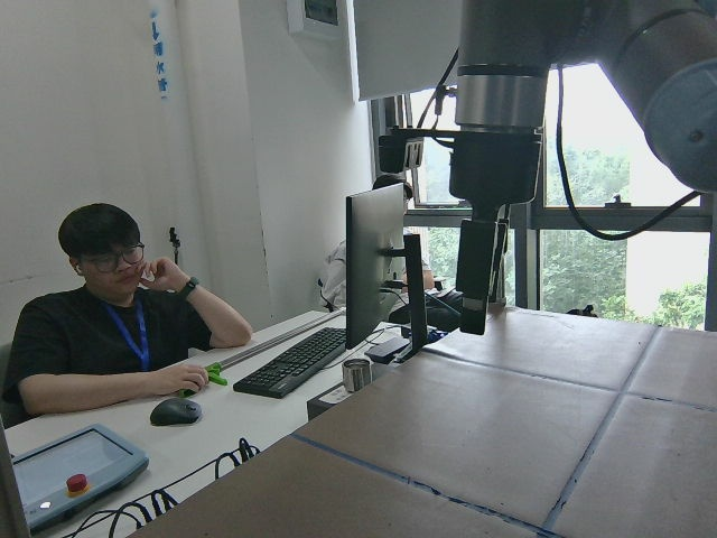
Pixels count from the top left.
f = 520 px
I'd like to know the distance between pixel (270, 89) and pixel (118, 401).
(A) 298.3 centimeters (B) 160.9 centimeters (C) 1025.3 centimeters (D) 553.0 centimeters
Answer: B
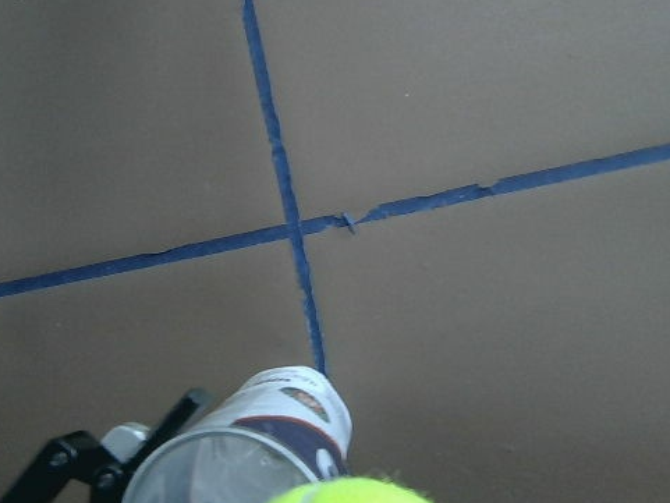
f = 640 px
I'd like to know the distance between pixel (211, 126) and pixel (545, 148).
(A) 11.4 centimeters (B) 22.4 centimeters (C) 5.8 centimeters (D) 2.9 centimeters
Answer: B
